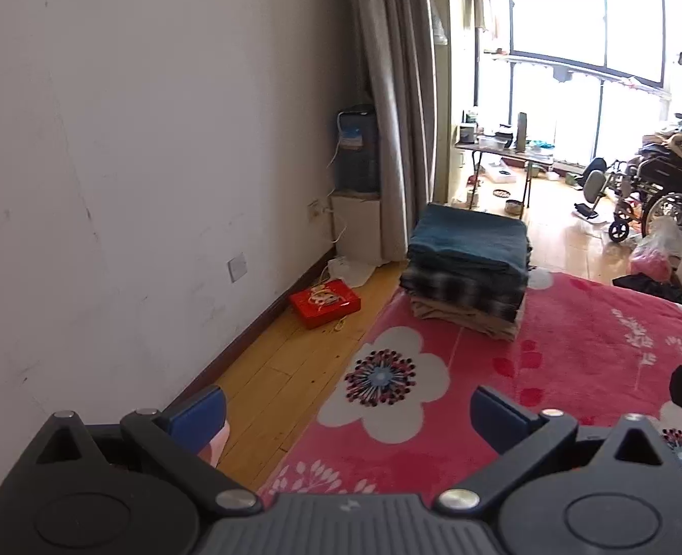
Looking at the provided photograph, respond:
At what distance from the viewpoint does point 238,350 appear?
4.708ft

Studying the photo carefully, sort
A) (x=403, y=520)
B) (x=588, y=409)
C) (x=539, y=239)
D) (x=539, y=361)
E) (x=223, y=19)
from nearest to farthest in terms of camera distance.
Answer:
1. (x=403, y=520)
2. (x=588, y=409)
3. (x=539, y=361)
4. (x=223, y=19)
5. (x=539, y=239)

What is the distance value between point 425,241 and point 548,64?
2.530 metres

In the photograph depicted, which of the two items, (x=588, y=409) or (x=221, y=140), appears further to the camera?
(x=221, y=140)

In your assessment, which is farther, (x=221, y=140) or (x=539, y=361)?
(x=221, y=140)

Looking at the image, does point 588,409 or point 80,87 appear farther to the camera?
point 80,87

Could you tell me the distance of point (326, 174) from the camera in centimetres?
171.0

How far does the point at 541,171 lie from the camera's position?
9.473 feet

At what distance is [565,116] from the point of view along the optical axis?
239.0cm

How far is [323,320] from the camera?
61.33 inches

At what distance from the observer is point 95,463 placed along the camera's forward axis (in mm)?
61

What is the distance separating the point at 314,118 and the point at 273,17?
48.7 centimetres

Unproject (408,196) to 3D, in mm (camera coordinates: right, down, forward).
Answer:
(324, -392, 1802)

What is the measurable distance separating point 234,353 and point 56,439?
1408 mm

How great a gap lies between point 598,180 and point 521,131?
1.998 feet

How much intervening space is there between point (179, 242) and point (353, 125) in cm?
88.7

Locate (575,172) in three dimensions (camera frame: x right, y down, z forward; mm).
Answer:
(1718, -805, 2353)

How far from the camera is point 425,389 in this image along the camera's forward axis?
2.052ft

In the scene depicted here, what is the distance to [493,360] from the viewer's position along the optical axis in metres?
0.665

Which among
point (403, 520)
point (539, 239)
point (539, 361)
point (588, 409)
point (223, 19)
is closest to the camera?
point (403, 520)

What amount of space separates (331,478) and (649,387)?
2.102ft

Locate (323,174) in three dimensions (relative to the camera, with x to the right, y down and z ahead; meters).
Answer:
(-0.078, -0.465, 1.688)

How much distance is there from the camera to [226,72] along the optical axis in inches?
41.48
